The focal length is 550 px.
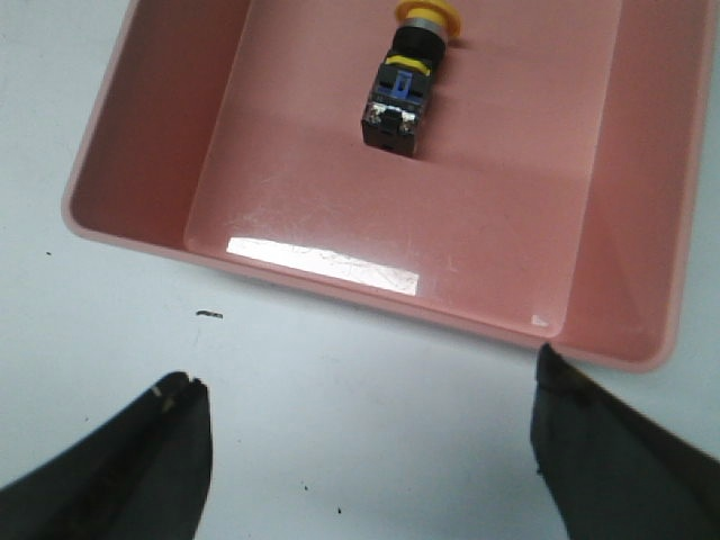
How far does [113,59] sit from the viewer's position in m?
0.236

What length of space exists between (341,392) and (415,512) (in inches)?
2.93

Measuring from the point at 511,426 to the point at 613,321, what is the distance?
0.294 feet

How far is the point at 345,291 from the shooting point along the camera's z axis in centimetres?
21.6

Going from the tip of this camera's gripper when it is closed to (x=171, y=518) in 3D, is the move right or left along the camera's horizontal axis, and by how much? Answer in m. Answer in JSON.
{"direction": "left", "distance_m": 0.035}

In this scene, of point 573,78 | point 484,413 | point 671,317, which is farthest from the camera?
point 573,78

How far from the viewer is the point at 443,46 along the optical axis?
30.7cm

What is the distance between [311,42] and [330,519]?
0.276 metres

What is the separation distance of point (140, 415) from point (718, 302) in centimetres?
31.8

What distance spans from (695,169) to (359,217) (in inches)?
6.55

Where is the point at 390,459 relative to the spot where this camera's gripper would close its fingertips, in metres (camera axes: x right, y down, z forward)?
(0.016, 0.079, 0.188)

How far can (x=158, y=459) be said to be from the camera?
92mm

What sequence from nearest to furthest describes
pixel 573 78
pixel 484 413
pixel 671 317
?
pixel 671 317
pixel 484 413
pixel 573 78

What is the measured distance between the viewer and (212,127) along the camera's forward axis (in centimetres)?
32.8

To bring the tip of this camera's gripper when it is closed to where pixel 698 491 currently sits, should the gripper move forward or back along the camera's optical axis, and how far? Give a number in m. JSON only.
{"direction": "back", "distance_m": 0.049}

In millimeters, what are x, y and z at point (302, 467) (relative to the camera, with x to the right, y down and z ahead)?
(-30, 116, 307)

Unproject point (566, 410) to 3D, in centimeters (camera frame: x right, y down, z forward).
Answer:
(3.7, 2.7, 9.7)

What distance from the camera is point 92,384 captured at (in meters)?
0.319

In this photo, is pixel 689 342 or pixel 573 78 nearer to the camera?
pixel 689 342

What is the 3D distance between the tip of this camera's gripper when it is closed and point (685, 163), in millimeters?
173

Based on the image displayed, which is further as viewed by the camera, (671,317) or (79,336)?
(79,336)

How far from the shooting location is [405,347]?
0.311 meters

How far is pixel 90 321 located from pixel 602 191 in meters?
0.295

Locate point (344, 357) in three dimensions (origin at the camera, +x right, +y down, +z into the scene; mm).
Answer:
(-7, 57, 313)

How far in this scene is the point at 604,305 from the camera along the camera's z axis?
0.260 meters

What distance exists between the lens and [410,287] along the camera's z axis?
312 mm
